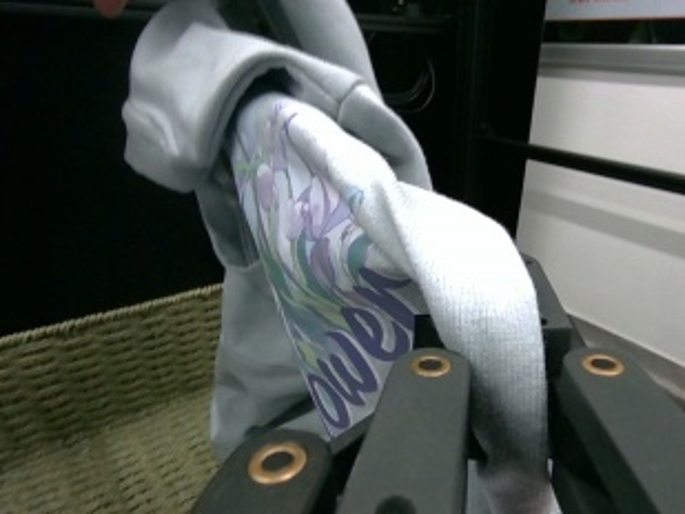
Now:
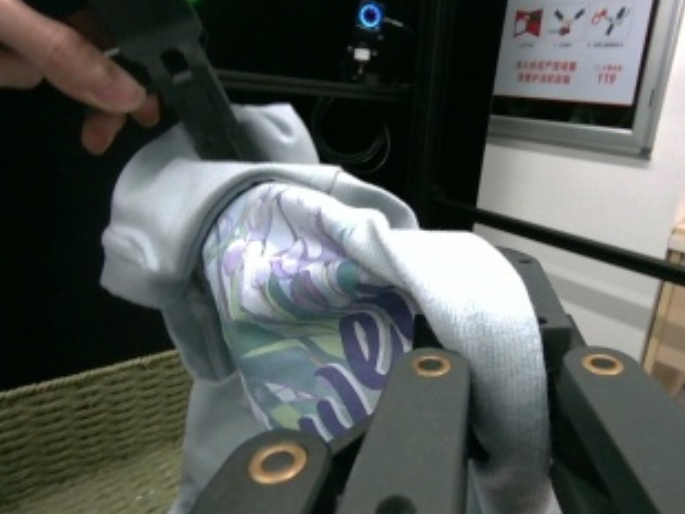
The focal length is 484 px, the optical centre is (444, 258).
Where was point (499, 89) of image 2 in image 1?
[551, 13]
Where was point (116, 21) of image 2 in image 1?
out of view
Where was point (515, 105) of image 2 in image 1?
[568, 30]
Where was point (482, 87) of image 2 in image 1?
[532, 11]
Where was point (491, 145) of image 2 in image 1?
[542, 76]
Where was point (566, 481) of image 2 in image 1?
on the gripper
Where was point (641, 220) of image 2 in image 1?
out of view
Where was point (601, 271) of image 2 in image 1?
[665, 206]
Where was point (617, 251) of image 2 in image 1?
out of view
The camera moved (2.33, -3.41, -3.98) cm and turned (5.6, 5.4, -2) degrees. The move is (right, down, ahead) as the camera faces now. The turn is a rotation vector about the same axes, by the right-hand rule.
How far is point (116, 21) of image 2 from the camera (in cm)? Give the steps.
Match in image 1: out of view, so can't triangulate
Depth ~ 16.7 cm
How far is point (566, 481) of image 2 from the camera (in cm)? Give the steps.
Match in image 1: it moves with the camera, so can't triangulate
Depth ~ 7.6 cm
